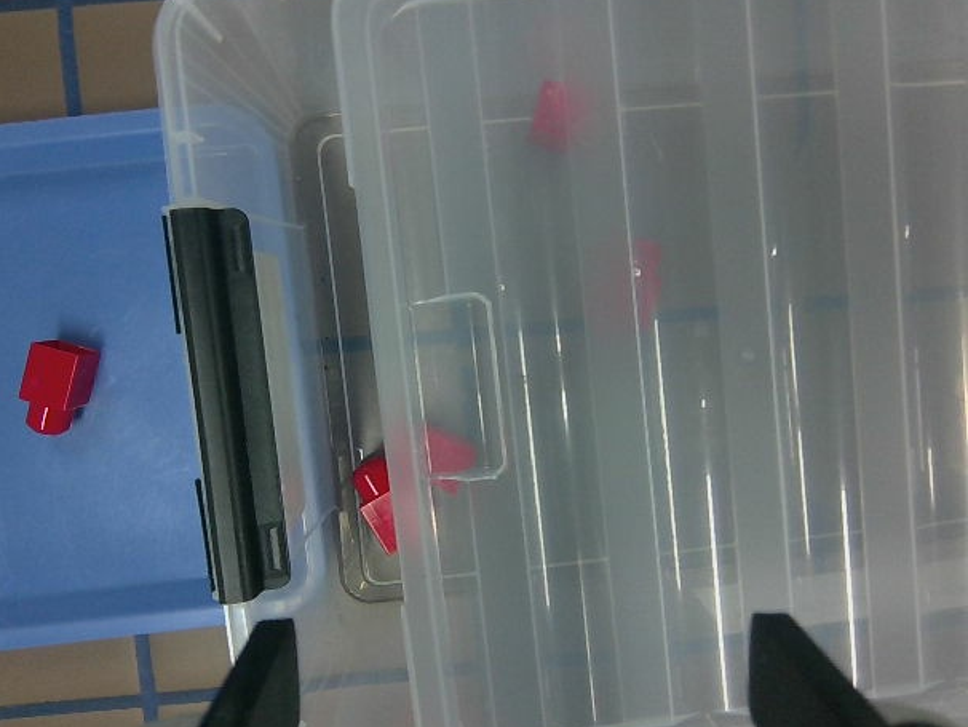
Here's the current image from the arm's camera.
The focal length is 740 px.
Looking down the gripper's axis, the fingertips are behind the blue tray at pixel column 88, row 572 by thirty-two centimetres.
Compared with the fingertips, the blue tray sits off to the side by twenty-six centimetres left.
